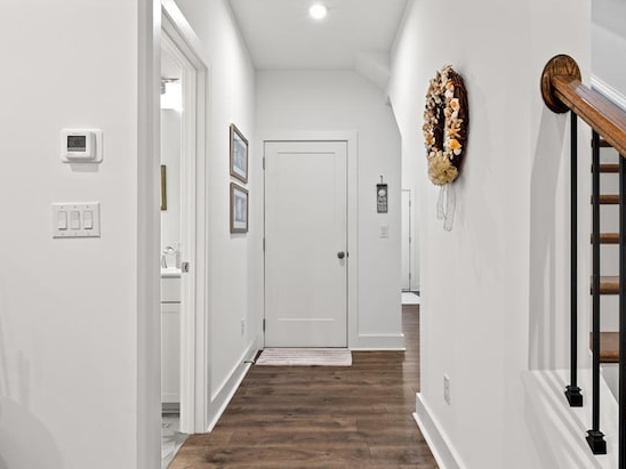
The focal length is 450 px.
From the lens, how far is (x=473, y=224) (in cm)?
181

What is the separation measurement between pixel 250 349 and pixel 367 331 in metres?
1.17

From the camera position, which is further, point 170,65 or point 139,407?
point 170,65

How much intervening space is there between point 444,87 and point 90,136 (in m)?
1.44

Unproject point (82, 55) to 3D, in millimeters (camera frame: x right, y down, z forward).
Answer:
(-826, -645, 1672)

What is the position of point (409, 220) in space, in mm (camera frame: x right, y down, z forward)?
(1825, -258, 8477)

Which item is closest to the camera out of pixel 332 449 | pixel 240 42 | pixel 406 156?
pixel 332 449

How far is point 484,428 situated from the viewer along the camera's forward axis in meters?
1.66

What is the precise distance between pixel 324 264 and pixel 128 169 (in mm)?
3057

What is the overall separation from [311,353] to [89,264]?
3.00 metres

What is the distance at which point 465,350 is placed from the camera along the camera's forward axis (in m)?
1.90

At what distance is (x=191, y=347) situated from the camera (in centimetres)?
261

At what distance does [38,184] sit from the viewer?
5.51 ft

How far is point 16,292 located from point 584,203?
1.91 metres

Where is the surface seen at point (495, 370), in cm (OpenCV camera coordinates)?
(64, 48, 156)

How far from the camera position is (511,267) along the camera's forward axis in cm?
144

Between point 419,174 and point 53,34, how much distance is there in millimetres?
1979

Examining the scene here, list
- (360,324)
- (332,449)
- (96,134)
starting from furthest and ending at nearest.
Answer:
(360,324), (332,449), (96,134)

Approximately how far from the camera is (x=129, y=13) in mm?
1664

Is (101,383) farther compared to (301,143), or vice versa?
(301,143)

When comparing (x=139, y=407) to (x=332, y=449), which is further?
(x=332, y=449)

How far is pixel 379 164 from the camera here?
14.9 ft

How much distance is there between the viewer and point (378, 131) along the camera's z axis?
4517 mm
